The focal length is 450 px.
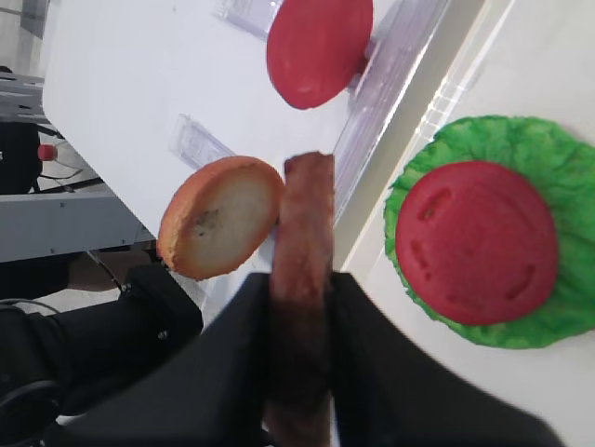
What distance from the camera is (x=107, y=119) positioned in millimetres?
495

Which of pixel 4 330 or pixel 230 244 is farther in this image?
pixel 4 330

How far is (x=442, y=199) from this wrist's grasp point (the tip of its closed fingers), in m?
0.149

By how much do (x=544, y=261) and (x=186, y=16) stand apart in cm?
34.2

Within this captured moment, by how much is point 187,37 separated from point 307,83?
187 mm

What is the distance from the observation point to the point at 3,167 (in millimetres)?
1445

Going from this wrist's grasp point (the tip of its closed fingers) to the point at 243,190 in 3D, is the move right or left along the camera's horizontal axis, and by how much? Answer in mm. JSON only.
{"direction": "left", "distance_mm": 38}

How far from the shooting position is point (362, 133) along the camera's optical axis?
296mm

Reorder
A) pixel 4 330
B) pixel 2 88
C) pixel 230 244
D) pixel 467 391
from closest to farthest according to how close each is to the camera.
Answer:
pixel 467 391
pixel 230 244
pixel 4 330
pixel 2 88

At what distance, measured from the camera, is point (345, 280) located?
112 millimetres

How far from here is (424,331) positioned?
288 millimetres

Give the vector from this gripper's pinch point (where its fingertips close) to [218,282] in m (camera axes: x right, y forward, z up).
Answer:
(-0.074, 0.291, -0.041)

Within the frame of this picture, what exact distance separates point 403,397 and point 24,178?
1720mm

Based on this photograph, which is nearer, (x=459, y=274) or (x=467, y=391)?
(x=467, y=391)

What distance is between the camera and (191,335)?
0.450 m

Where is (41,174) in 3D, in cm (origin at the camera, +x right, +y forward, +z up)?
(-91.3, 161.5, 12.2)

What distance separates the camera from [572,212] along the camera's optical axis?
0.220 metres

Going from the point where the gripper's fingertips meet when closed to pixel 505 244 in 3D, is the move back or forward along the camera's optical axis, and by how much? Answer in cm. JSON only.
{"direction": "forward", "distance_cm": 10.7}

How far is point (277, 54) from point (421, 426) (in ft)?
0.719

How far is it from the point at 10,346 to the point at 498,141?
0.365 meters

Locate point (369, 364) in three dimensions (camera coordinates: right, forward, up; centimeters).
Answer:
(1.1, 7.5, -2.6)

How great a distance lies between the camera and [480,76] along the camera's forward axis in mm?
255

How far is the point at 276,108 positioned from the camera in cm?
34.9

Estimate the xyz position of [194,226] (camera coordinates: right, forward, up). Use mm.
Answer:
(-66, 285, -11)

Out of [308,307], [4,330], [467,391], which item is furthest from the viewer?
[4,330]

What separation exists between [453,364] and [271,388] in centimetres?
21.1

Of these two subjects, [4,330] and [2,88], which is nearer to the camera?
[4,330]
